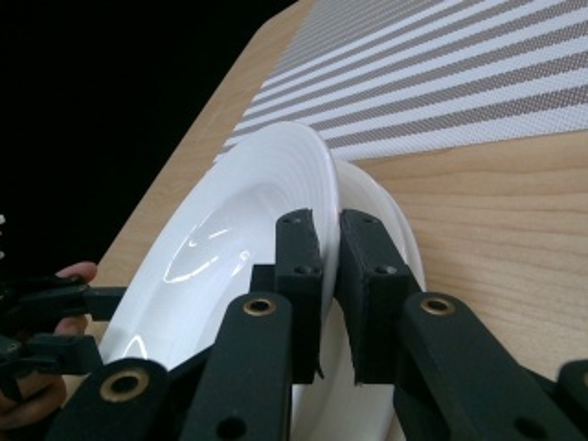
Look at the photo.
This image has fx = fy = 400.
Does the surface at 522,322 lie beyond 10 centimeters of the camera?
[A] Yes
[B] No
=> [A]
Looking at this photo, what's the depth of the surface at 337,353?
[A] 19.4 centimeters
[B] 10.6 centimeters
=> [B]
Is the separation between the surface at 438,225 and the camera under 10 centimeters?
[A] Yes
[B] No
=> [B]
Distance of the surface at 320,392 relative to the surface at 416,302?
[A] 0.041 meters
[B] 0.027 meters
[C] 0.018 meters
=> [A]
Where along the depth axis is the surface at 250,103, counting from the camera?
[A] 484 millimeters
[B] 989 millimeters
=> [A]
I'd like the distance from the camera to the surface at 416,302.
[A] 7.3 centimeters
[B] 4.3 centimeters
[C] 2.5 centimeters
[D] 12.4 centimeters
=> [A]
